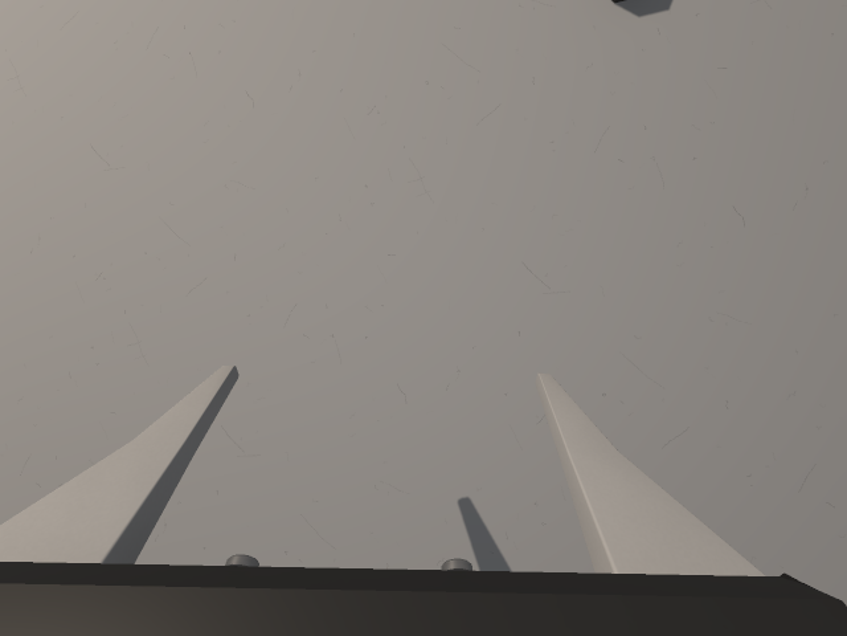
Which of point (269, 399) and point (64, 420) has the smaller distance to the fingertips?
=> Point (269, 399).
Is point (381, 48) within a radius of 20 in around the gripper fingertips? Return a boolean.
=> True
